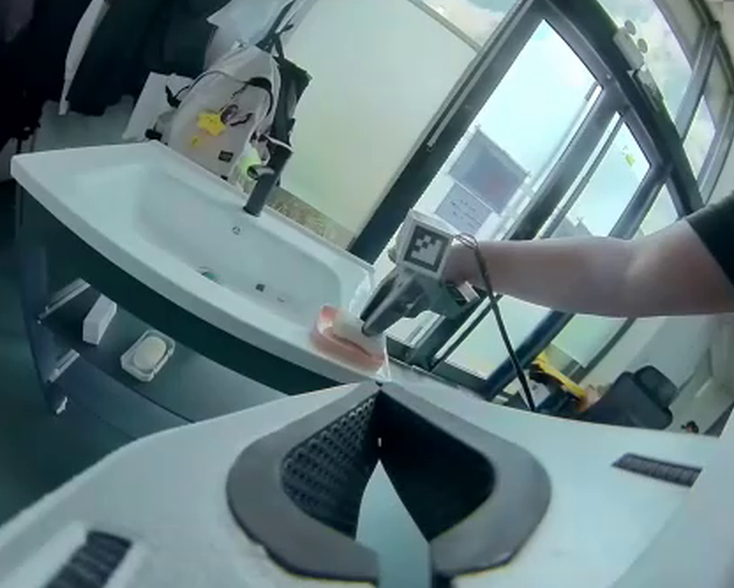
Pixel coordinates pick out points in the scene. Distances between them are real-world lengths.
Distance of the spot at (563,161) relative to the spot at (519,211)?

Approximately 43.1cm.

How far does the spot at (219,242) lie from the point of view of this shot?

I'd say 55.1cm.

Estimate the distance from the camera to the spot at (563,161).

Approximately 127.4cm.

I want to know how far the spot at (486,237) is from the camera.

Looks like 153.4cm.

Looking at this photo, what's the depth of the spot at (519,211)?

Close to 145.6cm.

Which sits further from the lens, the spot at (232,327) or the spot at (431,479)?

The spot at (232,327).

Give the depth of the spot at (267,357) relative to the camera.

37.1cm, roughly.

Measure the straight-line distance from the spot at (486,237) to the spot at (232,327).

My estimate is 155.9cm.

